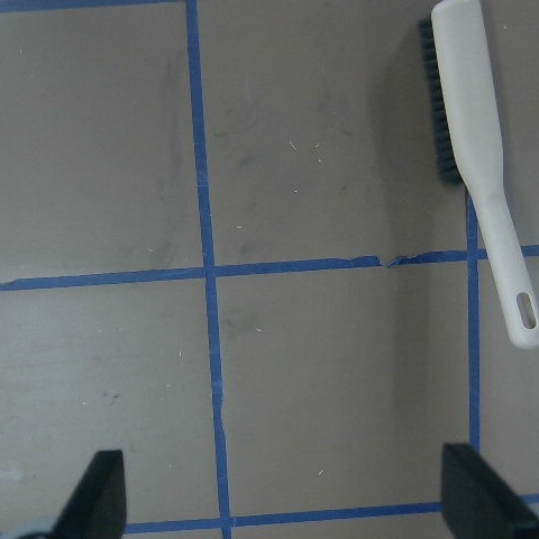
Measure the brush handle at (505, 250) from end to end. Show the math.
Physical size: about 12.2 cm
Endpoints: (490, 193), (531, 348)
Size in the image = sqrt((531 - 490)^2 + (348 - 193)^2) = 160 px
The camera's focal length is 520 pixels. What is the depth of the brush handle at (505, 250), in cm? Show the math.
Distance = focal length * physical size / size in the image = 520 * 12.2 / 160 = 39.6 cm
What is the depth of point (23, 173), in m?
0.45
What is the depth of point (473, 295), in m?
0.47
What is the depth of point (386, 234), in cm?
46.6
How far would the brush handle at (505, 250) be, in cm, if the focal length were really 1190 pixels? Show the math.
Distance = focal length * physical size / size in the image = 1190 * 12.2 / 160 = 90.7 cm
